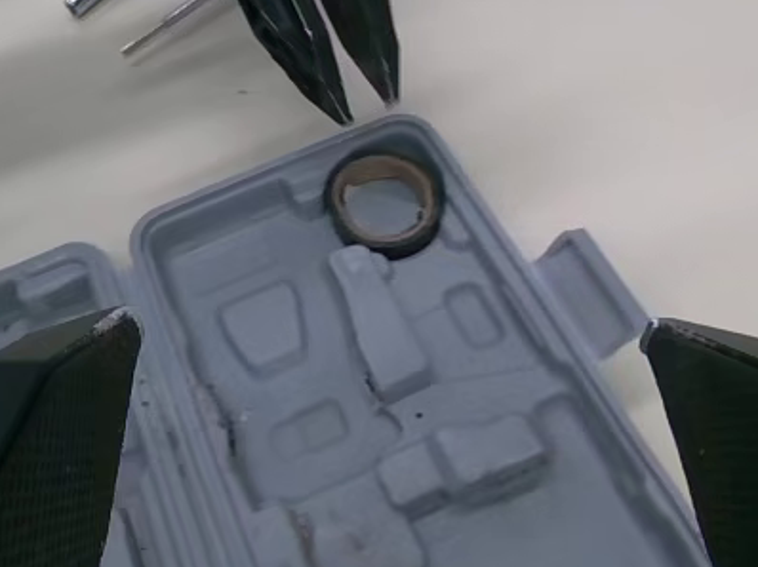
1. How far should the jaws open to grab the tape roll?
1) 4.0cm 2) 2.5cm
1)
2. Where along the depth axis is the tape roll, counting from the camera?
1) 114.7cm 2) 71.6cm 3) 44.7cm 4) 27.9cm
4)
